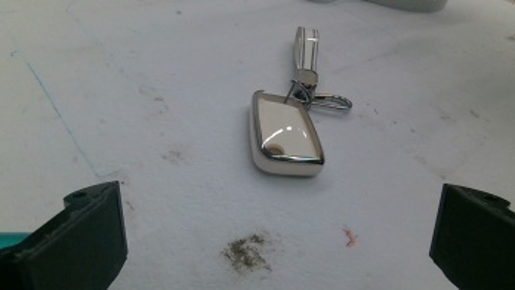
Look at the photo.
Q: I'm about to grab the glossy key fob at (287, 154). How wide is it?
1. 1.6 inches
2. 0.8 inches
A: 1.
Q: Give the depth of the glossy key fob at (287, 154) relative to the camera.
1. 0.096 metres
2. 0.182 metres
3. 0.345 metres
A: 2.
